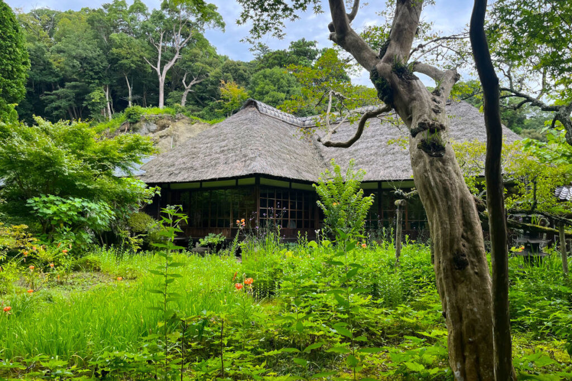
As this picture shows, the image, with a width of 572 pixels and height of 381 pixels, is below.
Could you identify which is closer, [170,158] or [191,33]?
[170,158]

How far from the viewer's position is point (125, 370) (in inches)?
67.7

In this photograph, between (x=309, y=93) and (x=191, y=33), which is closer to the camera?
(x=309, y=93)

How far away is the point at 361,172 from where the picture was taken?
397 inches

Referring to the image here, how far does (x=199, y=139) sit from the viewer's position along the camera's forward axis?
1324cm

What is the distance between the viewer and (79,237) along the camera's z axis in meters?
6.53

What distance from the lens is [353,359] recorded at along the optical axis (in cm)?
139

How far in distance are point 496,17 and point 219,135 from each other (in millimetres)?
10871

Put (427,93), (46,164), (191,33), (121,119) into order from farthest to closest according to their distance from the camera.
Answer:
(191,33), (121,119), (46,164), (427,93)

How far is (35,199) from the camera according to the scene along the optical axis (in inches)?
227

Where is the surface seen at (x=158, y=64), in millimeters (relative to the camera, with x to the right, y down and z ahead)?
(-9443, -9298, 25078)

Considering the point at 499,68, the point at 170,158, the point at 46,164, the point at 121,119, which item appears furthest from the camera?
the point at 121,119

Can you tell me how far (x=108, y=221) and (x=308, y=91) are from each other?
5.30m

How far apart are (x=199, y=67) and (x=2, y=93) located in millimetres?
13491

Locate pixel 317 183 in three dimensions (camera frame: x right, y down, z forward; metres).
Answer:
(1.00, -0.23, 10.75)

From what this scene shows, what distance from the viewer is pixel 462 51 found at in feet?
11.7

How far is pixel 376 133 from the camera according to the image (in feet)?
40.1

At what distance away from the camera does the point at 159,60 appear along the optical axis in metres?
25.2

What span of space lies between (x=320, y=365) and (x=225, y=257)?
13.4ft

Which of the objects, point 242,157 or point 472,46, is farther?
point 242,157

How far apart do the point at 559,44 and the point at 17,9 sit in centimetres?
3615

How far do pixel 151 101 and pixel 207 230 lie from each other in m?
19.8

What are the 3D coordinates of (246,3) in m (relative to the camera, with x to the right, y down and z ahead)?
(-0.39, -1.86, 3.37)
